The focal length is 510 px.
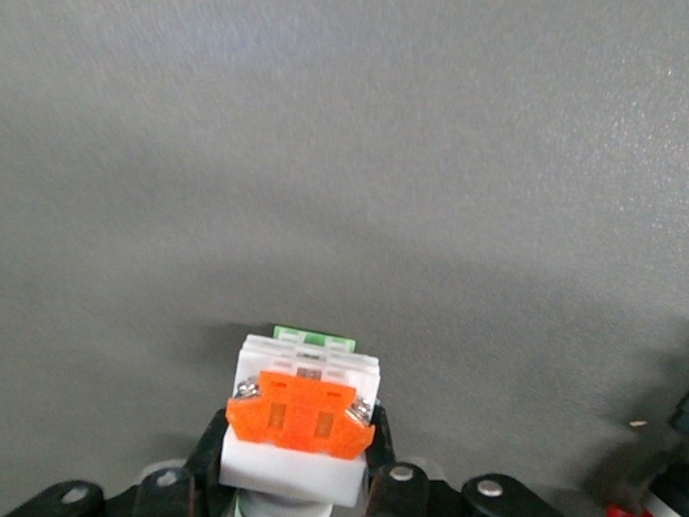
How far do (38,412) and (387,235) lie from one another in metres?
0.120

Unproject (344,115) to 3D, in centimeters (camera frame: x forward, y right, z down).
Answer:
(13.9, 0.0, -3.9)

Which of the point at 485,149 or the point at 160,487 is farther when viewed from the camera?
the point at 485,149

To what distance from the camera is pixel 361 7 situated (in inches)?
5.30

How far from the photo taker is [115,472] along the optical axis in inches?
6.18

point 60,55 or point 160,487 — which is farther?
point 60,55

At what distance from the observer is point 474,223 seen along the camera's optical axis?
147mm

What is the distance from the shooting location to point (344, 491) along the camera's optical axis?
0.122 metres

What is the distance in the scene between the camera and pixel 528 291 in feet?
0.497

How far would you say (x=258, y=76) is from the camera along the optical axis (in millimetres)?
136

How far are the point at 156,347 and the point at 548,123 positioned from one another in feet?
0.428

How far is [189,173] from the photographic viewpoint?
0.140m

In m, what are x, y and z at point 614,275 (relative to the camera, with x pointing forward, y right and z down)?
(0.152, 0.081, 0.005)

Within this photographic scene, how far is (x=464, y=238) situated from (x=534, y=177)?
26mm

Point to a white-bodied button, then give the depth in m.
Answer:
(301, 406), 0.117 m

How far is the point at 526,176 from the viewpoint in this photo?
14.5cm
